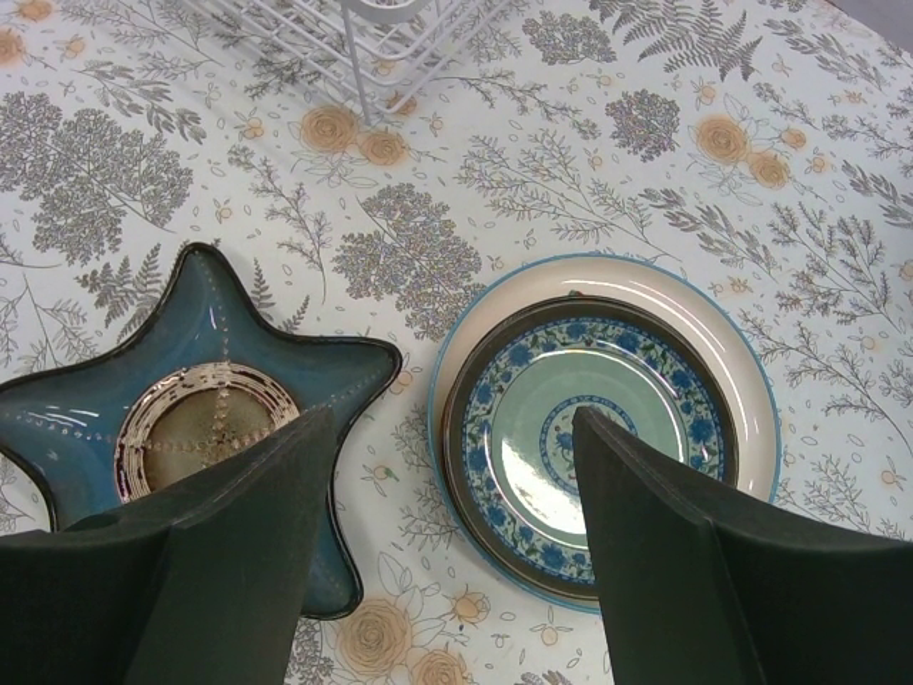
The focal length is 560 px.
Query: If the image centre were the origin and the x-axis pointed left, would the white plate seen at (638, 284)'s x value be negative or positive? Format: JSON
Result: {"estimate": "negative"}
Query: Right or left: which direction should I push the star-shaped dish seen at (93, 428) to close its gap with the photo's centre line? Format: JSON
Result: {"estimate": "right"}
